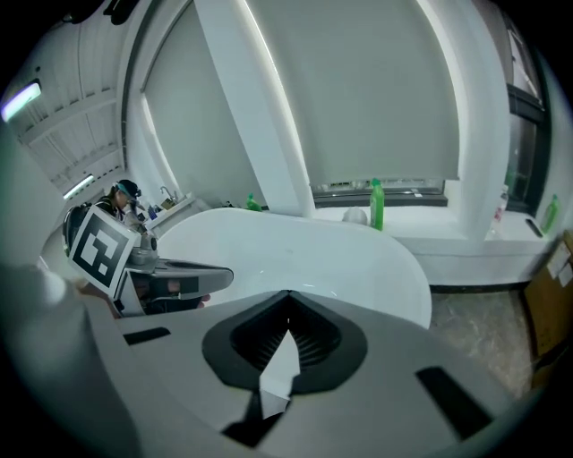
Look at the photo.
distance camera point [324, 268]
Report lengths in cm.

64.5cm

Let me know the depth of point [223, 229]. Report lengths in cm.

90.6cm

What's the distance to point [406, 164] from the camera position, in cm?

44.9cm

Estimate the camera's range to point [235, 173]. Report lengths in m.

0.900m

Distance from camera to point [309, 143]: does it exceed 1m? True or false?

false

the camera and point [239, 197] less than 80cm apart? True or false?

false

